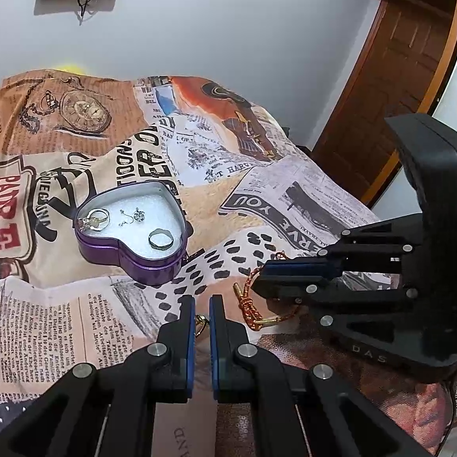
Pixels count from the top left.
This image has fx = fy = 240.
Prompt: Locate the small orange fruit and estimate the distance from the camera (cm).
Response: not in view

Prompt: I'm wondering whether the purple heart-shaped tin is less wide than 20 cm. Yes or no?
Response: yes

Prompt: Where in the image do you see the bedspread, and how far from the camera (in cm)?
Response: (x=17, y=303), 14.1 cm

